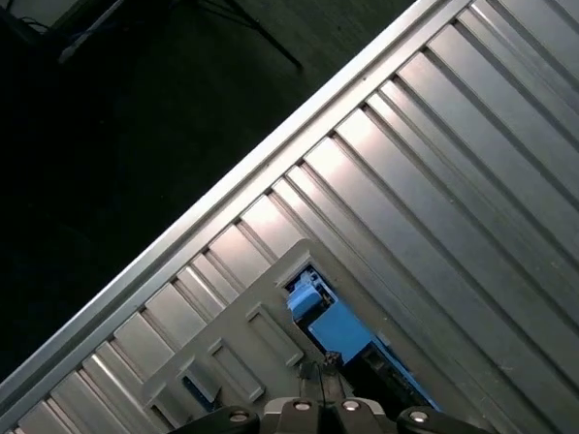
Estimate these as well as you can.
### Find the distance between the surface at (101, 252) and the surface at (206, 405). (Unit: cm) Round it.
102cm

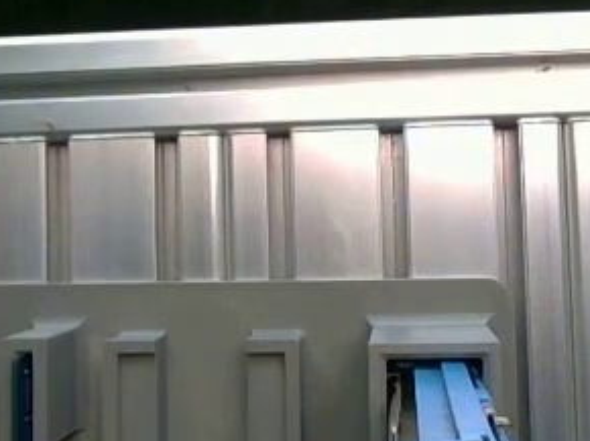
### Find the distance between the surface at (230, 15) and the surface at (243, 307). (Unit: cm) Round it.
88cm

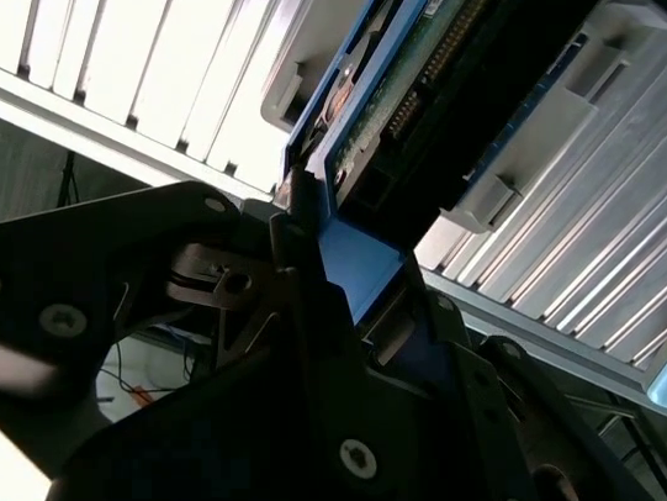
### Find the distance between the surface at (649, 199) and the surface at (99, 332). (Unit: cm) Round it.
45cm

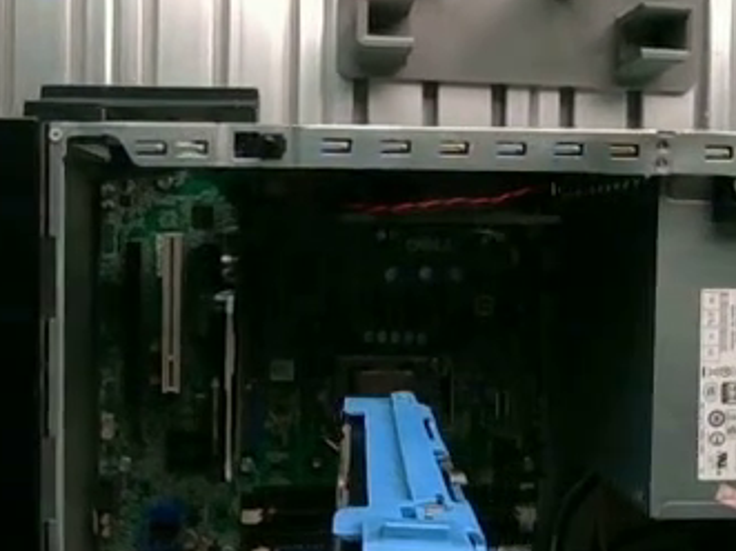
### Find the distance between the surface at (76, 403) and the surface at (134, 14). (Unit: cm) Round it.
23cm

